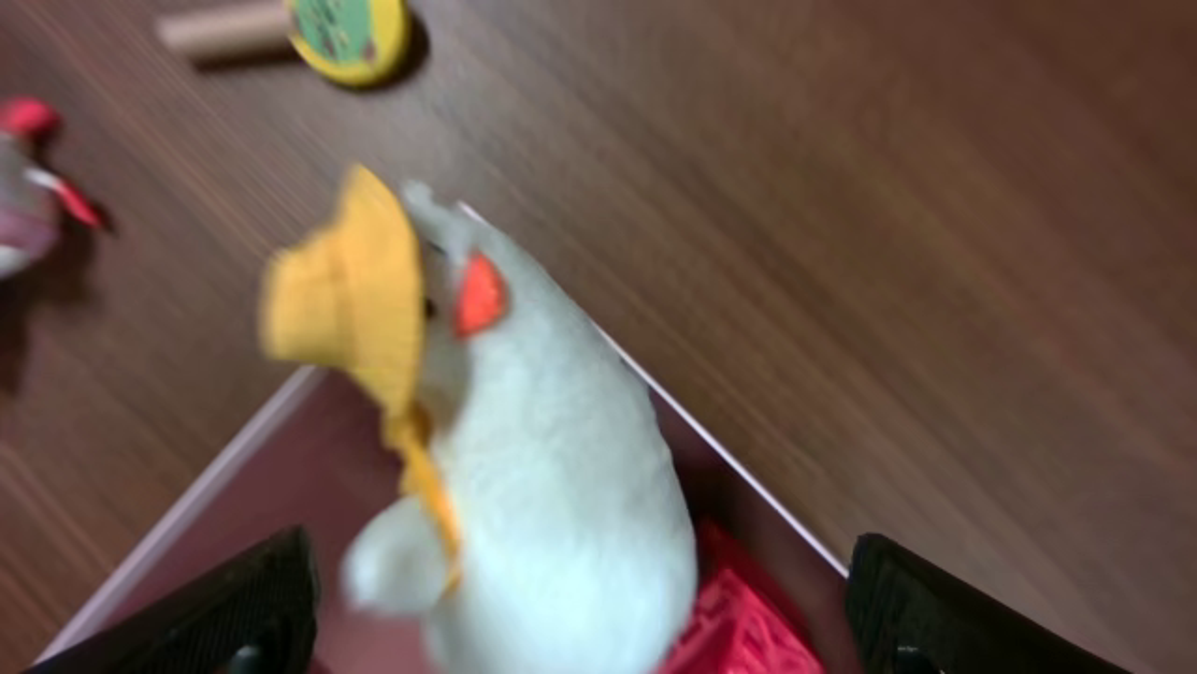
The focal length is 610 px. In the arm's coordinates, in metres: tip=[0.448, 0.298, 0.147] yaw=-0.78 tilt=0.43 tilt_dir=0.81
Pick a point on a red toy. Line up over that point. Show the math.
Red toy: at (34, 188)
Spot straight below the gripper: (594, 484)
Offset right in the image ≈ -0.226 m
Offset up in the image ≈ 0.092 m
Image right, in the arm's axes = (cos(yaw), sin(yaw)) = (cos(-0.78), sin(-0.78)) = (0.711, -0.703)
Image up, in the arm's axes = (-sin(yaw), cos(yaw)) = (0.703, 0.711)
Move = offset right × image right + offset up × image up = -0.226 × (0.711, -0.703) + 0.092 × (0.703, 0.711) = (-0.096, 0.224) m
New position = tip + move = (0.448, 0.298) + (-0.096, 0.224) = (0.352, 0.522) m
Distance to move = √((-0.096)² + 0.224²) = 0.244 m
Already lined up (within 0.02 m)? 0.244 ≥ 0.02, so no
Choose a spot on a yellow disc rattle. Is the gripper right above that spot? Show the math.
Yellow disc rattle: at (346, 34)
Spot straight below the gripper: (594, 484)
Offset right in the image ≈ -0.101 m
Offset up in the image ≈ 0.155 m
Image right, in the arm's axes = (cos(yaw), sin(yaw)) = (cos(-0.78), sin(-0.78)) = (0.711, -0.703)
Image up, in the arm's axes = (-sin(yaw), cos(yaw)) = (0.703, 0.711)
Move = offset right × image right + offset up × image up = -0.101 × (0.711, -0.703) + 0.155 × (0.703, 0.711) = (0.037, 0.181) m
New position = tip + move = (0.448, 0.298) + (0.037, 0.181) = (0.485, 0.479) m
Distance to move = √(0.037² + 0.181²) = 0.185 m
Lined up (within 0.02 m)? 0.185 ≥ 0.02, so no
